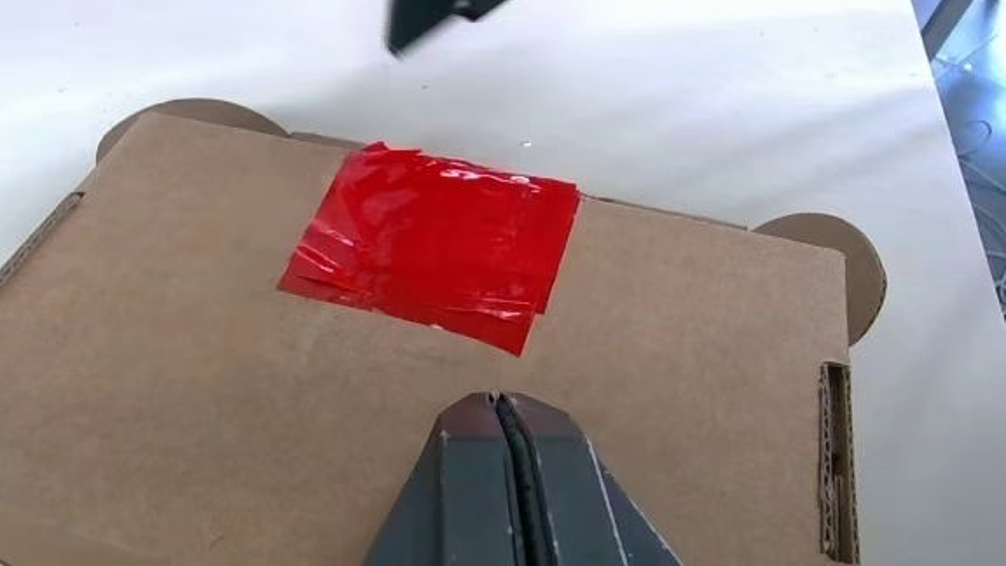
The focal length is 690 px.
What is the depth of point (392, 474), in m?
0.094
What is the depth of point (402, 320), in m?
0.112
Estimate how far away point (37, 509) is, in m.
0.091
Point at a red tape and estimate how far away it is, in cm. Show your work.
Location: (432, 247)
Opposite edges: (320, 207), (558, 273)
Size in pixels = √((558 - 320)² + (273 - 207)²) = 247 px
Real size ≈ 4.4 cm
Depth = focal length · real size / size in pixels = 690 · 4.4 / 247 = 12.3 cm
